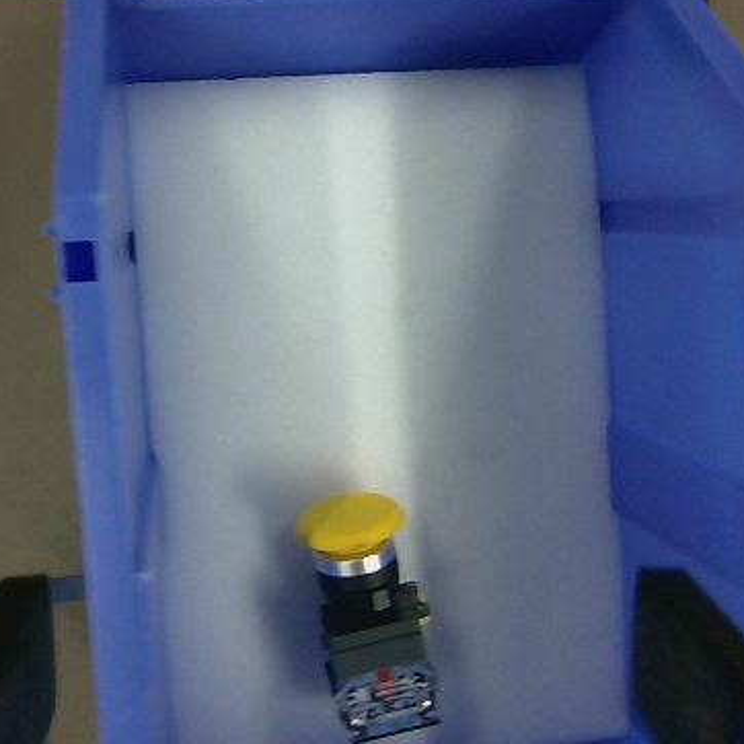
grip width for the yellow button = 0.037 m
depth at the yellow button = 0.329 m
